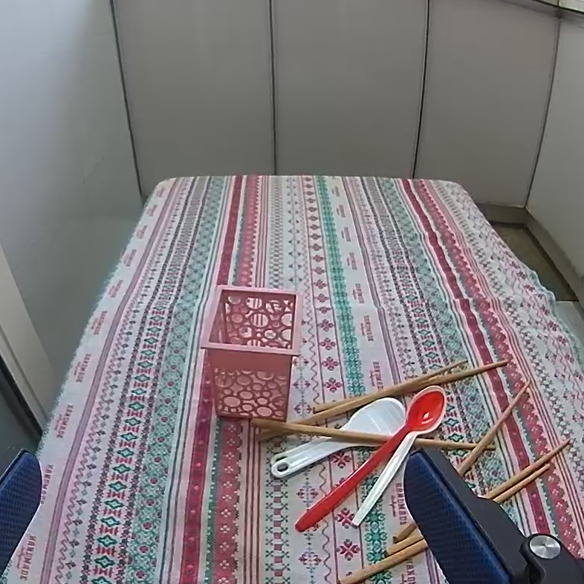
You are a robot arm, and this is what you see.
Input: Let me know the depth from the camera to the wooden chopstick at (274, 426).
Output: 0.404 meters
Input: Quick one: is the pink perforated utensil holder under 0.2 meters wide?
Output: yes
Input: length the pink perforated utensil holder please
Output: 0.120 meters
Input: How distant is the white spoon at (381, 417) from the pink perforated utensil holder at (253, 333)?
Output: 0.148 meters
